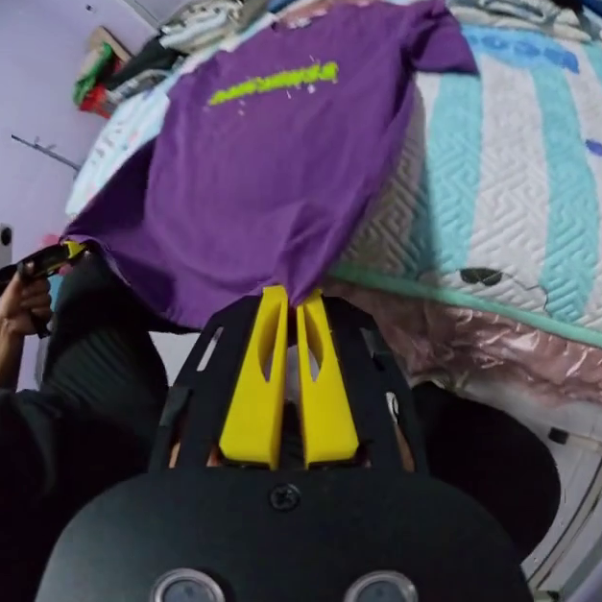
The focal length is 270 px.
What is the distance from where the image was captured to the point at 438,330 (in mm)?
348

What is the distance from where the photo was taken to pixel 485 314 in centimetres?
24.6

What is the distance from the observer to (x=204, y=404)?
6.8 cm

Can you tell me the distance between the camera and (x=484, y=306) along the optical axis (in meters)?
0.237

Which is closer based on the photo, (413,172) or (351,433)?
(351,433)

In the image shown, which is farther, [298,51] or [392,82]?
[298,51]

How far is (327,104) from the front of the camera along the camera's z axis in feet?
1.015

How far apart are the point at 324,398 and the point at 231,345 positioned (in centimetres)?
3.5

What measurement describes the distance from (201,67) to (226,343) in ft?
2.543

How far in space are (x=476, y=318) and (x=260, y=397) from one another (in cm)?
27.6

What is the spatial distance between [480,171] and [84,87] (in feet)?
9.470

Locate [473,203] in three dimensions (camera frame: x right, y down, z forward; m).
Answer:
(0.166, -0.092, 0.218)

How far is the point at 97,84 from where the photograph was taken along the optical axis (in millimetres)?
1433

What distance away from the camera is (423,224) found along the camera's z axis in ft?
0.802

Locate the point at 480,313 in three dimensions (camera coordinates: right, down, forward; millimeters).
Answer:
(189, 14, 249)

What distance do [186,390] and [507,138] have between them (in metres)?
0.350

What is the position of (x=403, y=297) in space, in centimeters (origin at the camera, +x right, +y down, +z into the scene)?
(11.7, -0.4, 29.5)

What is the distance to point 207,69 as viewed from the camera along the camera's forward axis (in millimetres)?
497

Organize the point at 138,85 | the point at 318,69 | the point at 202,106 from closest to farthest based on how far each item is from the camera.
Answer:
the point at 318,69 < the point at 202,106 < the point at 138,85

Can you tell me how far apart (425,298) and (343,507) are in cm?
25.8

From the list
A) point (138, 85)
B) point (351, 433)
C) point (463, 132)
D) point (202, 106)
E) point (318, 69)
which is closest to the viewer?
point (351, 433)

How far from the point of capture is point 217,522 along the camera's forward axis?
4.1cm

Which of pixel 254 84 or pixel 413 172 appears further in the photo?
pixel 254 84
